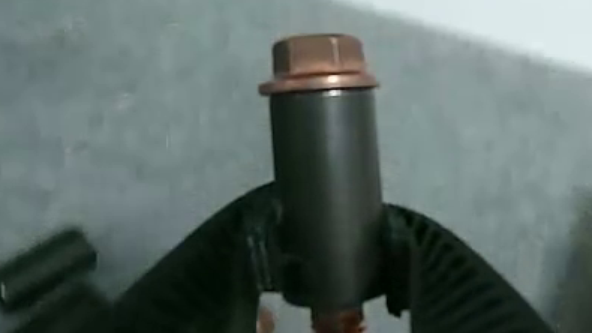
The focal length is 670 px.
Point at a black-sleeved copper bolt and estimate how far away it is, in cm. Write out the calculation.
Position in the image: (319, 87)
Endpoints: (282, 240), (379, 236)
Apparent size = √((379 − 282)² + (240 − 236)²) = 97 px
Actual size ≈ 1.6 cm
Depth = focal length × actual size / apparent size = 670 × 1.6 / 97 = 11.1 cm
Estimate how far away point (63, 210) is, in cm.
27.8
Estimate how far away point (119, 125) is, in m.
0.332
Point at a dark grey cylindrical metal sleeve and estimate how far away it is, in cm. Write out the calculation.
Position in the image: (324, 129)
Endpoints: (321, 92), (338, 310)
Apparent size = √((338 − 321)² + (310 − 92)²) = 219 px
Actual size ≈ 3.5 cm
Depth = focal length × actual size / apparent size = 670 × 3.5 / 219 = 10.7 cm
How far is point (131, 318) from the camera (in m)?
0.087
